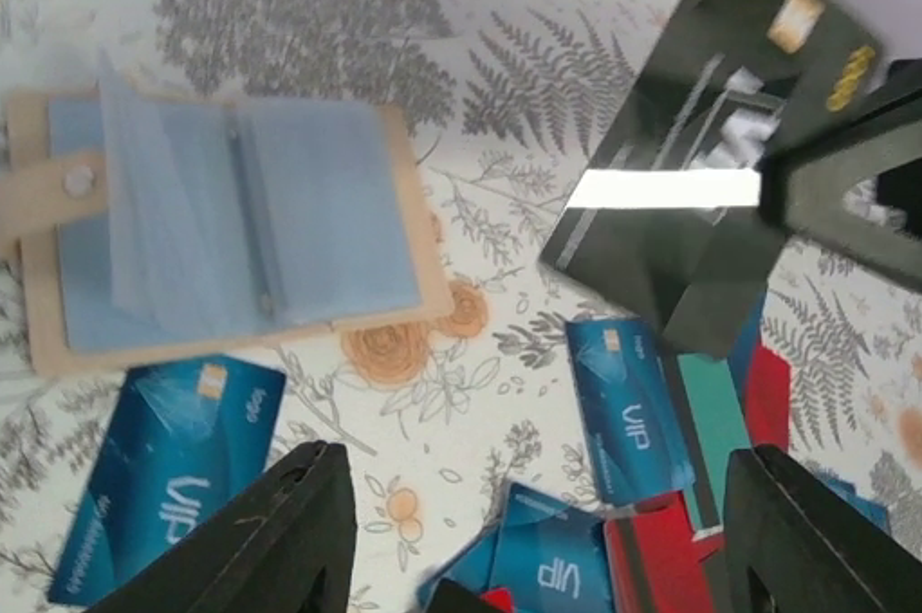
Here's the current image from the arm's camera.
1. Does a leftward nudge carry the blue card located at (639, 457) away from the centre or toward the centre of the image?
toward the centre
2. Relative to the blue card located at (639, 457), does the black card located at (765, 56) belong to the background or the foreground of the shot?
the foreground
3. Would the black card located at (765, 56) have a bigger row number than the blue card located at (639, 457) in an image array where row 0 is the top?
no
4. First claim: the blue card located at (639, 457) is closer to the camera than the black card located at (765, 56). Second claim: the black card located at (765, 56) is closer to the camera than the blue card located at (639, 457). Which should be accepted, the second claim or the first claim?
the second claim
5. Which one could be packed into the other's tight-fitting case, the blue card located at (639, 457) or the card holder located at (213, 224)?
the blue card
6. In a smallest-to-largest lineup, would putting the card holder located at (213, 224) before the blue card located at (639, 457) be a mistake?
yes
